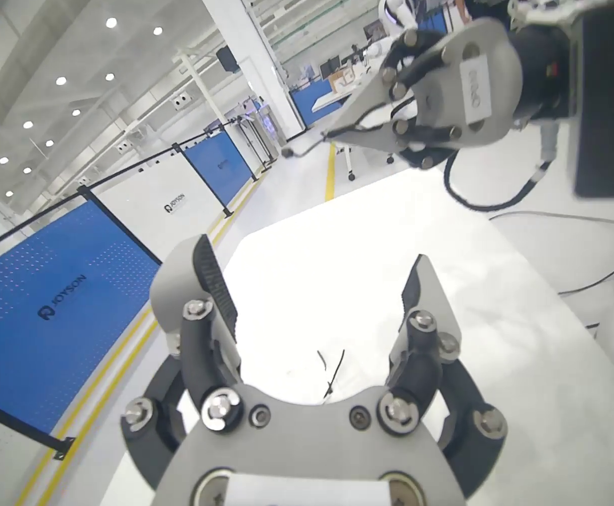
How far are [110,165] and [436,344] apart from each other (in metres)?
6.50

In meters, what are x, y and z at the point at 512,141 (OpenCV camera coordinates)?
(1.450, -0.791, 1.598)

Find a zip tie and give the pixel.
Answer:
(288,153)

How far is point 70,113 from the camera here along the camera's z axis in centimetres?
433.3

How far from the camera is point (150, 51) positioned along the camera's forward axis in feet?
13.87

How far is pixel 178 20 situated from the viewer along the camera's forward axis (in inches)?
154.09

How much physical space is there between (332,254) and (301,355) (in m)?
0.21

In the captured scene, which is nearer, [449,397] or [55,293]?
[449,397]

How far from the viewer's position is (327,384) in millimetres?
286

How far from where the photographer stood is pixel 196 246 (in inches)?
4.05

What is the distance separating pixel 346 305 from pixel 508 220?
1.28 meters

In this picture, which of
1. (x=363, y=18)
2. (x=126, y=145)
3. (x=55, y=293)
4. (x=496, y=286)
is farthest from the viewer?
(x=126, y=145)

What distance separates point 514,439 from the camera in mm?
176

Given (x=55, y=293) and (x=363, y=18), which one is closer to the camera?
(x=55, y=293)

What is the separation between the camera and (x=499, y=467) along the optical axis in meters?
0.17

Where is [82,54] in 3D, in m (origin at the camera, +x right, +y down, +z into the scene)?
(-3.723, -3.272, 3.544)

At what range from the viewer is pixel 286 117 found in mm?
4678

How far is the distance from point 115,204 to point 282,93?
12.212 ft
